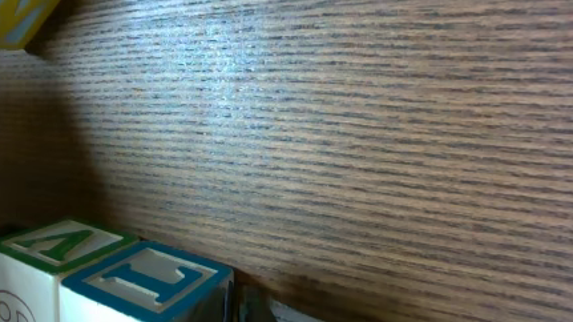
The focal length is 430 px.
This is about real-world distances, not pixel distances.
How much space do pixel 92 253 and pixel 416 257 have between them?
0.250 ft

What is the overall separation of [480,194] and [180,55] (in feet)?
0.24

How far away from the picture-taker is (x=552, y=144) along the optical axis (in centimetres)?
7.9

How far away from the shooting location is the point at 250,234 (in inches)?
4.13

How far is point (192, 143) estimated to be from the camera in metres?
0.11

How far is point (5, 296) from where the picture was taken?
0.10 m

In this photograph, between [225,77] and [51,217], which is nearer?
[225,77]

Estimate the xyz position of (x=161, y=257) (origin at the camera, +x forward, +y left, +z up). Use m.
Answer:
(0.107, 0.032, -0.025)

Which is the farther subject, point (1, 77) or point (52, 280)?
point (1, 77)

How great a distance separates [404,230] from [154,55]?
73 mm

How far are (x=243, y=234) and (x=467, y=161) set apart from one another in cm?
5.2

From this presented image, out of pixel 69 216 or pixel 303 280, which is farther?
pixel 69 216

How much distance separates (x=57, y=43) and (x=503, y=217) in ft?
0.40

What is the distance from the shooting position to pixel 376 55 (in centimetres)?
8.7

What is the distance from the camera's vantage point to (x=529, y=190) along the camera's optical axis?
8.1 cm

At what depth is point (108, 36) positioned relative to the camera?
0.367ft

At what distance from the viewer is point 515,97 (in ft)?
0.26

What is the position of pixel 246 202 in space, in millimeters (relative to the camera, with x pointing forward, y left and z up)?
(104, 10, -10)

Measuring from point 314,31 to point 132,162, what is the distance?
61mm

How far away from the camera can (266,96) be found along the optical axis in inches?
3.83

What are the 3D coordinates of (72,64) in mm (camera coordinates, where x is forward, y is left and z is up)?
(119, 63, 28)
